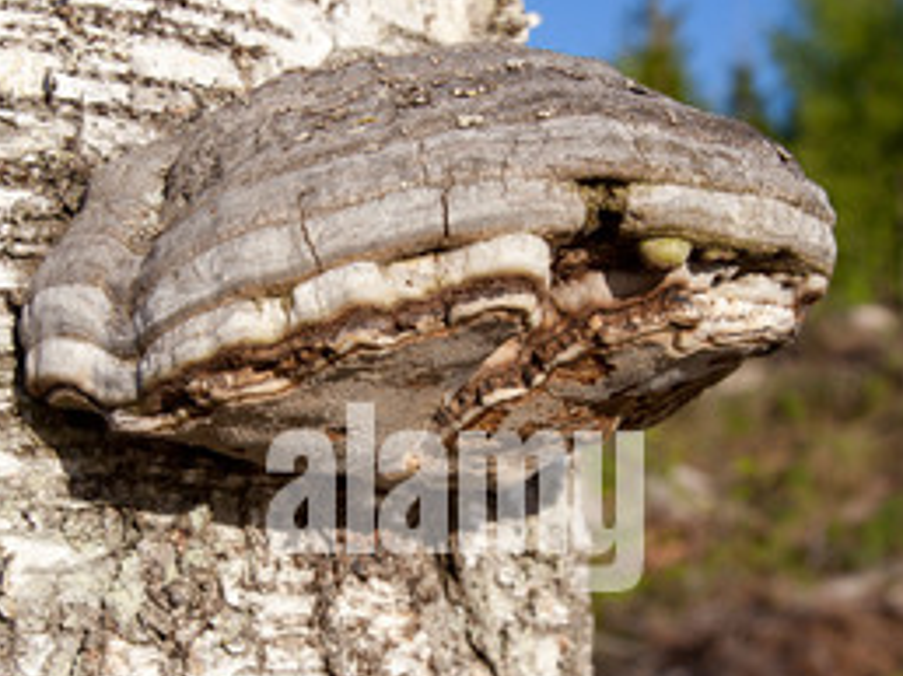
The depth at the fungus cap located at 428,253 is 48 centimeters.
In this image, the depth of the point at 169,464 is roughly 50 centimeters.
The image puts the point at 57,590 at a depth of 50 centimeters.
